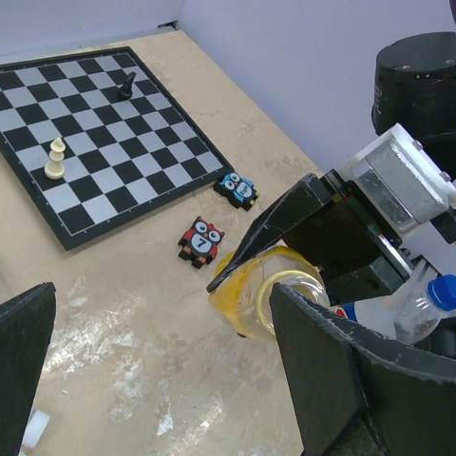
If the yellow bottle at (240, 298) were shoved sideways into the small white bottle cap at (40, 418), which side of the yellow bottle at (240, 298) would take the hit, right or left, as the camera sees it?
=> Left.
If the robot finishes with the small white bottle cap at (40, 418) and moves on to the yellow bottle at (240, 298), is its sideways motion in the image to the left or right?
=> Right.
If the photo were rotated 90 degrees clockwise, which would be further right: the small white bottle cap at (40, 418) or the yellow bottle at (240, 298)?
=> The yellow bottle.
